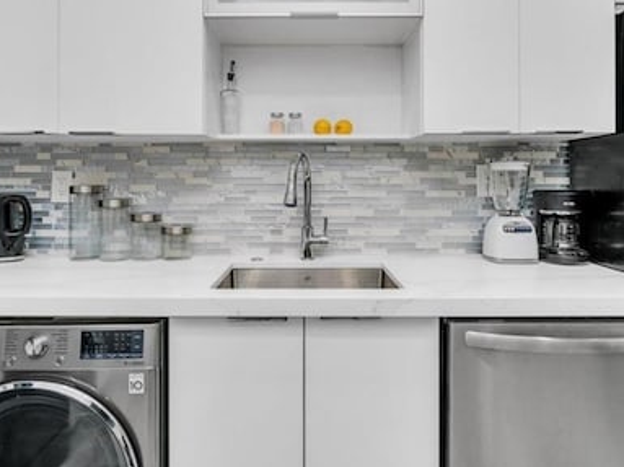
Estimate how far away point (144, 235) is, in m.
1.91
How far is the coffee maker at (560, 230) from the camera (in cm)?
183.7
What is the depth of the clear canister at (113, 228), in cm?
194.8
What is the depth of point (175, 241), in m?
1.88
